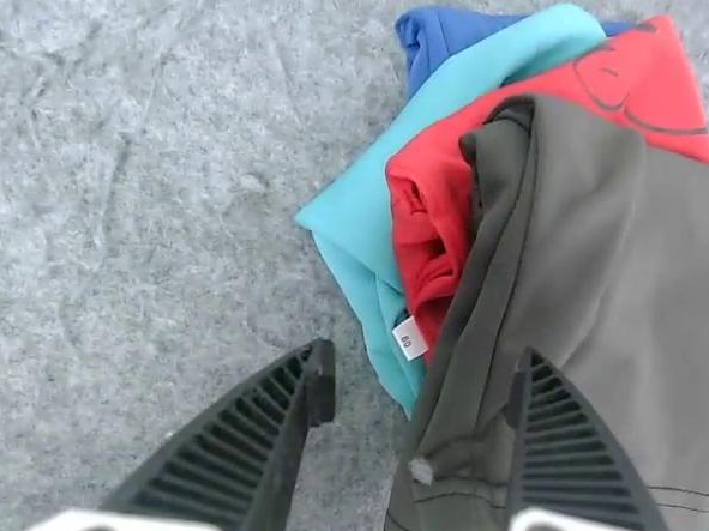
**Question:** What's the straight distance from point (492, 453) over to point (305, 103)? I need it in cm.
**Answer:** 16.3

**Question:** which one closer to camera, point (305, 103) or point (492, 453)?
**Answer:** point (492, 453)

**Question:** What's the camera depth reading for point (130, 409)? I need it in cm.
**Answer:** 22.5

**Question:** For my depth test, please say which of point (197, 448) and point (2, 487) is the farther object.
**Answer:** point (2, 487)

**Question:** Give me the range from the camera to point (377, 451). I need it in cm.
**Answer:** 24.5

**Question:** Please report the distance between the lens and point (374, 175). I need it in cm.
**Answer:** 22.2

